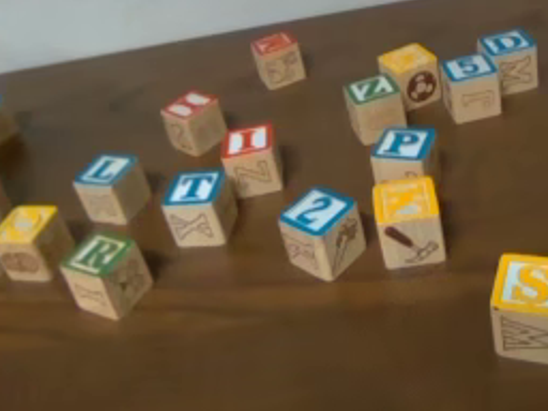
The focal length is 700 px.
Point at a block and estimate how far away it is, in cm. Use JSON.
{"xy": [536, 279], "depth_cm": 27.8}
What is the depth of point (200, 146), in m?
0.464
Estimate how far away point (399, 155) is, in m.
0.368
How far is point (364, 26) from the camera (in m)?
0.590
